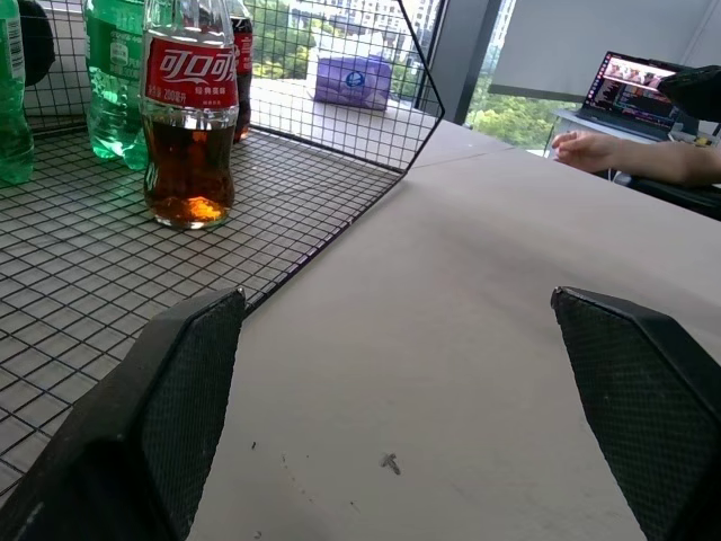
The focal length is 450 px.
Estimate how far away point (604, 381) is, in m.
0.082
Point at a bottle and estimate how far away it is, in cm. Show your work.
Location: (188, 104)
Edges: (142, 114), (237, 114)
Size in the image = 237 - 142 = 95 px
Physical size ≈ 5.1 cm
Distance from the camera = focal length · physical size / size in the image = 450 · 5.1 / 95 = 24.2 cm
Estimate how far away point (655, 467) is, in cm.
6.8
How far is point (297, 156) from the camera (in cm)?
43.7
